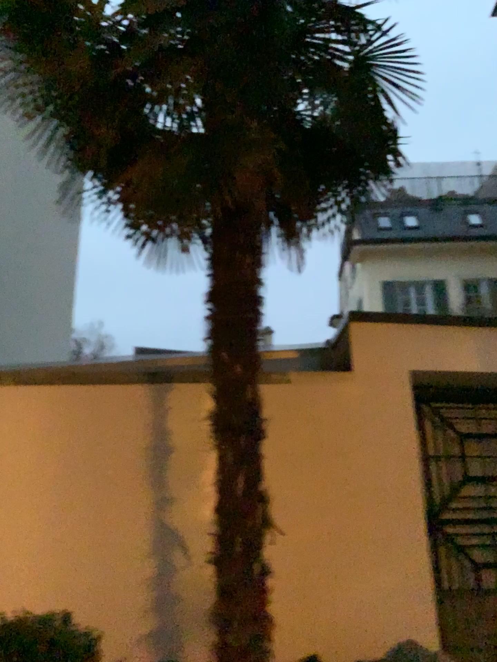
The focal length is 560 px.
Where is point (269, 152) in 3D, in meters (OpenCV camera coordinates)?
(0.12, -0.92, 2.98)

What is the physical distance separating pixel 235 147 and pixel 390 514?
2516 mm

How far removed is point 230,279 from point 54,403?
152 cm

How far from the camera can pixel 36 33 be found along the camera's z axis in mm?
3635

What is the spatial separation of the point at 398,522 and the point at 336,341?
4.26 ft

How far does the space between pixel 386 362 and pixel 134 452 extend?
1864mm

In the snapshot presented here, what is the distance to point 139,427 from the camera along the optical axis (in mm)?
3742

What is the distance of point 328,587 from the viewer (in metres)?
3.47

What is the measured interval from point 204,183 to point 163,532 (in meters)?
2.17

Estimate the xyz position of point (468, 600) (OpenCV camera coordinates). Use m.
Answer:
(1.56, 1.95, 3.92)

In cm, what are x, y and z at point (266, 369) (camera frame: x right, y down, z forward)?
(11, 27, 333)

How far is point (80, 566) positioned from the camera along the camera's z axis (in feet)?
11.1

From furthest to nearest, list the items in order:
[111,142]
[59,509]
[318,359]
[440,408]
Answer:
[440,408], [318,359], [59,509], [111,142]

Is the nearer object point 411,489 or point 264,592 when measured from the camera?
point 264,592

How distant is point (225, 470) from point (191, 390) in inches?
37.9

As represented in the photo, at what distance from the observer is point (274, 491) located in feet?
12.1

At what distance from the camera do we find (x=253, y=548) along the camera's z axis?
2.88 meters

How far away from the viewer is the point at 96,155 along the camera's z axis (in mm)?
3365

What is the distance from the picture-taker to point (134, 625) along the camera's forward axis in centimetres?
329

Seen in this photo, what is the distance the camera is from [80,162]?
355cm

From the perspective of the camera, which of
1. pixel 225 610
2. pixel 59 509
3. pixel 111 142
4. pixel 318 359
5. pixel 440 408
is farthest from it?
pixel 440 408

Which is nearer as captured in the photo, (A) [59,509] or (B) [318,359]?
(A) [59,509]

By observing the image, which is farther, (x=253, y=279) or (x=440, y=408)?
(x=440, y=408)
